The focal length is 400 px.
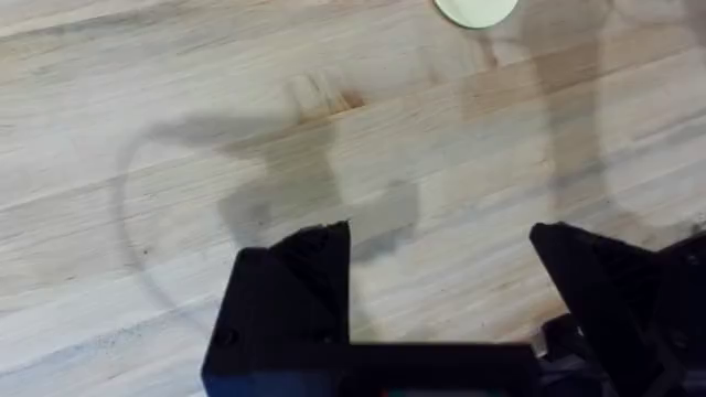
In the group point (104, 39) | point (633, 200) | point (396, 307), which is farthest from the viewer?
point (633, 200)

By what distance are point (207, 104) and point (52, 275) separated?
0.21 m

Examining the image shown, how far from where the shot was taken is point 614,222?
20.27 inches

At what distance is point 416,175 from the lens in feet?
1.46

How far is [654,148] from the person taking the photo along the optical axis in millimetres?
519

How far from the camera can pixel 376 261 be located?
0.44m

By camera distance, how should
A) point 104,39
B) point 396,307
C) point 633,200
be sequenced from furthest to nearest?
point 633,200
point 396,307
point 104,39

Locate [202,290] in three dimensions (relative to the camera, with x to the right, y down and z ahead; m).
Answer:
(-0.147, 0.088, 0.401)

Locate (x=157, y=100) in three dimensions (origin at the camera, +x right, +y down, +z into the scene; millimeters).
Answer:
(-179, -95, 374)

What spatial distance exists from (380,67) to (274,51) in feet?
0.36

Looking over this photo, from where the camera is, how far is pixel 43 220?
0.36m

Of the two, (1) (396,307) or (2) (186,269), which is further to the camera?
(1) (396,307)

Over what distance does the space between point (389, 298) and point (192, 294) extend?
0.21 meters

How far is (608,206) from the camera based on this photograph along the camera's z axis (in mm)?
510

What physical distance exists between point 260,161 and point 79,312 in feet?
0.72

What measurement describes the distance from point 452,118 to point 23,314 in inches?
18.22

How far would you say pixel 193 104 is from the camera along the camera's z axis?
382 millimetres

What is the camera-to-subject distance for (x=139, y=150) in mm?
375

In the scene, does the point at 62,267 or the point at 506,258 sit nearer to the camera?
the point at 62,267

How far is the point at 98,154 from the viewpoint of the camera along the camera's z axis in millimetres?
367

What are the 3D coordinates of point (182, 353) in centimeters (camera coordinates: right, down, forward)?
(-16.7, 15.1, 40.3)

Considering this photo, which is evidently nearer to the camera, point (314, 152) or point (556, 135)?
point (314, 152)

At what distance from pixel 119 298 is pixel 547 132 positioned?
0.50 metres
